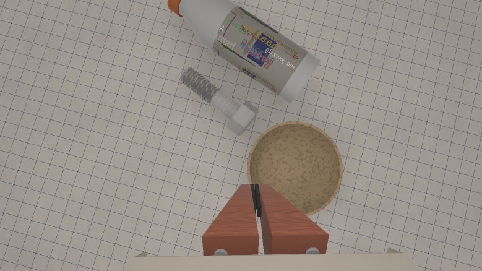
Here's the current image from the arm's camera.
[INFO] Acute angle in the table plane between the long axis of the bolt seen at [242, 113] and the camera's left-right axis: 38 degrees
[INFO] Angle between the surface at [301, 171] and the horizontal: 0 degrees
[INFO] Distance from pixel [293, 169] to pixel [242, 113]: 8.5 centimeters
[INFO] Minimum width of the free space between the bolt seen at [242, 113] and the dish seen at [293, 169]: 1.6 centimeters
